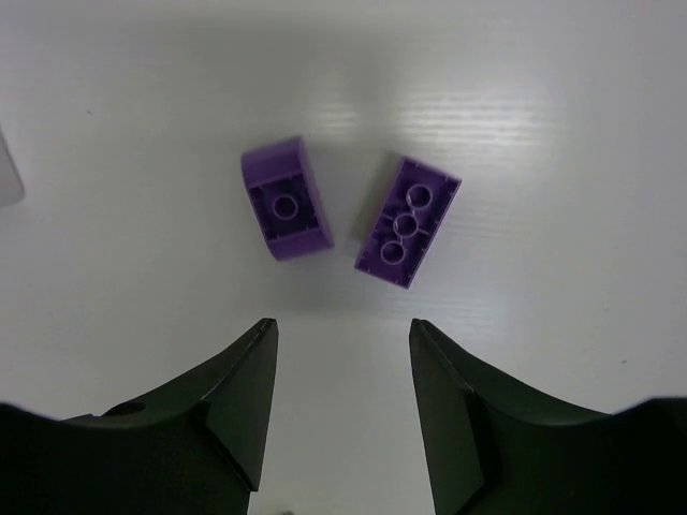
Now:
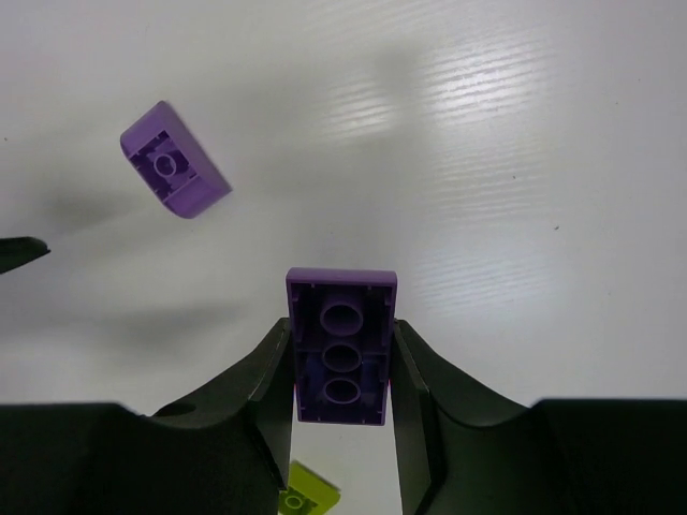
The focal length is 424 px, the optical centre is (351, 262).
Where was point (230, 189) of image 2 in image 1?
[333, 245]
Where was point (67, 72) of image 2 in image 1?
[197, 68]
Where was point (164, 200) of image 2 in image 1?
[271, 241]
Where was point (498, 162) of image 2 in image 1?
[597, 296]
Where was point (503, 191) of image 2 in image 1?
[590, 322]
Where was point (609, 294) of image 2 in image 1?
hidden
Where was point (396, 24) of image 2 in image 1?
[561, 148]
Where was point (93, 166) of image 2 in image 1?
[186, 173]
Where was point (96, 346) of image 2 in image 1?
[106, 354]
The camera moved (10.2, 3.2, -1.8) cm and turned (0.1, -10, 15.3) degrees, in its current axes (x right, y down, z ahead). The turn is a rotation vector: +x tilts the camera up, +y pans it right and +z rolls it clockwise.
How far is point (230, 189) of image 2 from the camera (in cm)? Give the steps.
In image 1: (333, 245)
Lens distortion: small
With the camera's turn undone = (333, 245) rotated by (-0.1, 10, -15.3) degrees = (403, 241)
Parallax in x = 403 - 230 = 173 px
Pixels from centre = 403 - 351 = 52 px
Depth = (focal length * move right - pixels from centre * move ahead) / parallax = (424 * 10.2 - 52 * (-1.8)) / 173 = (4324.8 - (-93.6)) / 173 = 4418.4 / 173 = 25.5 cm
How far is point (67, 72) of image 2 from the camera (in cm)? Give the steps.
In image 1: (197, 68)
Lens distortion: small
With the camera's turn undone = (197, 68) rotated by (-0.1, 10, -15.3) degrees = (234, 115)
Parallax in x = 234 - 67 = 167 px
Pixels from centre = 234 - 351 = -117 px
Depth = (focal length * move right - pixels from centre * move ahead) / parallax = (424 * 10.2 - (-117) * (-1.8)) / 167 = (4324.8 - 210.6) / 167 = 4114.2 / 167 = 24.6 cm
